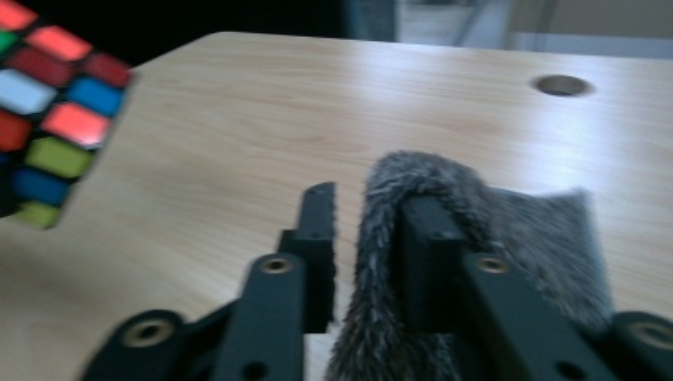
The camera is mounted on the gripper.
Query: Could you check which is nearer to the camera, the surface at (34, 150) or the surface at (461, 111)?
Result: the surface at (34, 150)
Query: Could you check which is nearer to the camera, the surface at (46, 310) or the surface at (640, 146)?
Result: the surface at (46, 310)
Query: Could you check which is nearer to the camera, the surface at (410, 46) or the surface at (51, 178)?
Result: the surface at (51, 178)
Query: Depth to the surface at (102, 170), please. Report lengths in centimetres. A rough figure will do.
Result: 31 centimetres
